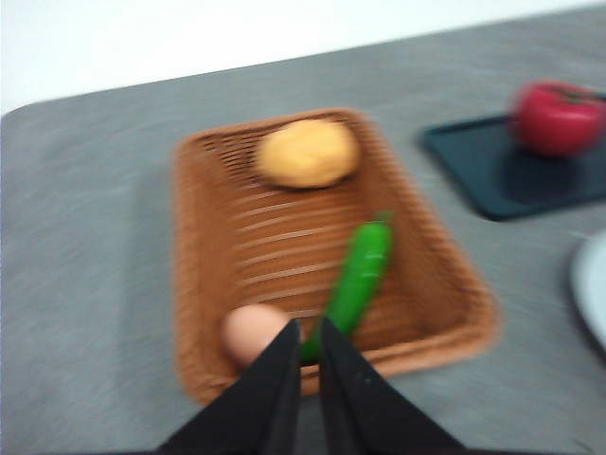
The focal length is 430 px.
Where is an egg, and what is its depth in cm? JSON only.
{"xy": [251, 326], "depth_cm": 28.5}
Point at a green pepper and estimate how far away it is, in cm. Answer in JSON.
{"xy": [365, 264], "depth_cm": 32.8}
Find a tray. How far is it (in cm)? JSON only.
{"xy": [256, 242], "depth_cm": 39.9}
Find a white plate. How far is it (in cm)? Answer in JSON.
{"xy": [588, 272], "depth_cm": 34.4}
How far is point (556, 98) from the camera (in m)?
0.441
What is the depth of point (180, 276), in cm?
30.6
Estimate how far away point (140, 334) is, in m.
0.346
